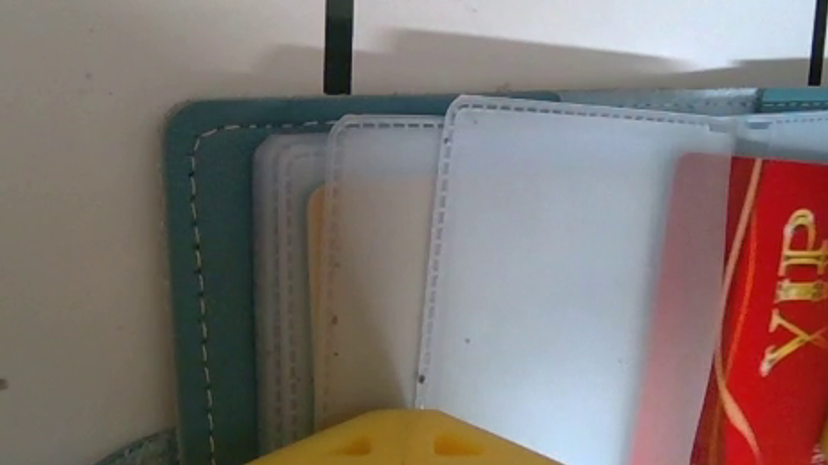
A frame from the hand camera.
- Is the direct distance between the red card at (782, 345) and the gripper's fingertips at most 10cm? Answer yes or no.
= Yes
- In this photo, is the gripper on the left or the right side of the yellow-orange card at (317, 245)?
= right
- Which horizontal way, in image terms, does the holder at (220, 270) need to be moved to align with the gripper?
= right
